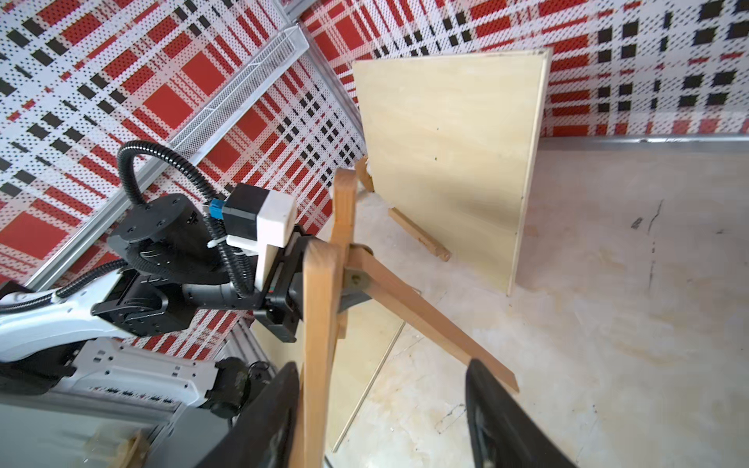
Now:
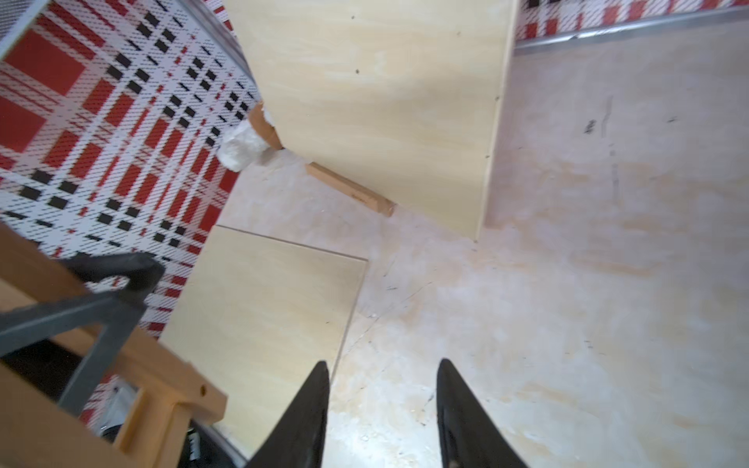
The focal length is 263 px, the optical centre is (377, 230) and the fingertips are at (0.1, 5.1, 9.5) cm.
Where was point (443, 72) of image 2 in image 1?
[489, 174]
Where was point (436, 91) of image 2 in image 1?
[484, 184]
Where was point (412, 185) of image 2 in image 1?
[463, 242]
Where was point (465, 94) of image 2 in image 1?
[502, 190]
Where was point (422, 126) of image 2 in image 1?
[473, 203]
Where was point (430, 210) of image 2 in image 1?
[475, 264]
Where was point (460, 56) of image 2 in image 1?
[500, 168]
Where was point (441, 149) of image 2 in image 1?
[485, 222]
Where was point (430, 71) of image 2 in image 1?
[481, 172]
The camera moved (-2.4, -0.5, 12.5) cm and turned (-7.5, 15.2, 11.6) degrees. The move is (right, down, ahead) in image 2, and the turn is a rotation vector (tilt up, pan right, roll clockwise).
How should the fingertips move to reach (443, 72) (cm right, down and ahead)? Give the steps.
Same point in image 1: (489, 174)
Lens distortion: small, but non-square pixels can throw off triangulation
Estimated depth ≈ 22.4 cm
Right of the camera ≈ 5.7 cm
Down from the camera ≈ -12.5 cm
From the fingertips = (right, down, depth) − fingertips = (5.7, -12.5, 22.4) − (0.1, 5.1, 9.5) = (5.6, -17.6, 12.9) cm
Is that point where the fingertips would close? no
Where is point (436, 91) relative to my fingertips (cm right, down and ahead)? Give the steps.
Same point in image 1: (484, 184)
Lens distortion: small, but non-square pixels can throw off triangulation
Estimated depth ≈ 23.8 cm
Right of the camera ≈ 5.4 cm
Down from the camera ≈ -11.8 cm
From the fingertips = (right, down, depth) − fingertips = (5.4, -11.8, 23.8) − (0.1, 5.1, 9.5) = (5.3, -16.9, 14.3) cm
Is that point where the fingertips would close? no
